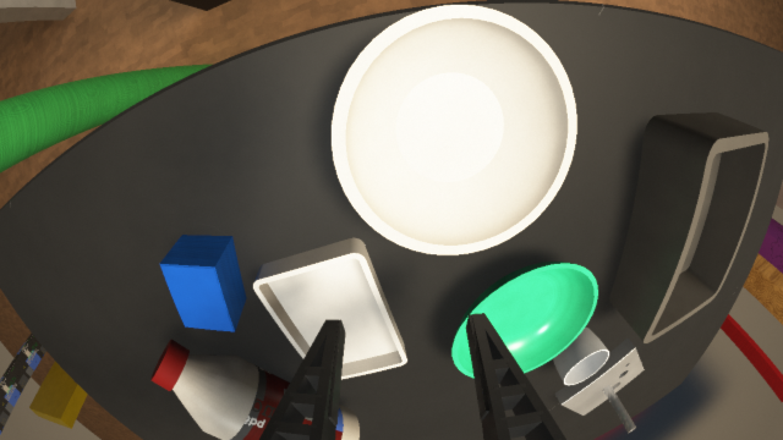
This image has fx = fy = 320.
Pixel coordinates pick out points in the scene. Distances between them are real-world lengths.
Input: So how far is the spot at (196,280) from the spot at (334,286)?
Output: 0.07 m
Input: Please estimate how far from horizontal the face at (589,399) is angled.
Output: 0°
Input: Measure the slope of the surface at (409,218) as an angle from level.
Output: 50°
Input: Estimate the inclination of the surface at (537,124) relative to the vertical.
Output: 47°
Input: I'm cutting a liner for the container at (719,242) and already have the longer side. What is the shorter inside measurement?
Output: 0.10 m
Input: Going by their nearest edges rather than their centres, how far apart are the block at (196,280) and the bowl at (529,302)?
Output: 0.11 m
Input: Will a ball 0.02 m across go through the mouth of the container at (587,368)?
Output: Yes
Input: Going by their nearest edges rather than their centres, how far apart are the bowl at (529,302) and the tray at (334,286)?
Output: 0.03 m
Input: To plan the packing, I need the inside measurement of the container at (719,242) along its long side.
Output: 0.14 m
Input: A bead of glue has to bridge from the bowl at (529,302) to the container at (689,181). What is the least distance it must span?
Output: 0.04 m
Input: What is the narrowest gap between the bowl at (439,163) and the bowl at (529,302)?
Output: 0.03 m
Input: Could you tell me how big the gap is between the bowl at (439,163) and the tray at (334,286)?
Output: 0.02 m
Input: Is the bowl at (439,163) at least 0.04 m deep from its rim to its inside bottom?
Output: No
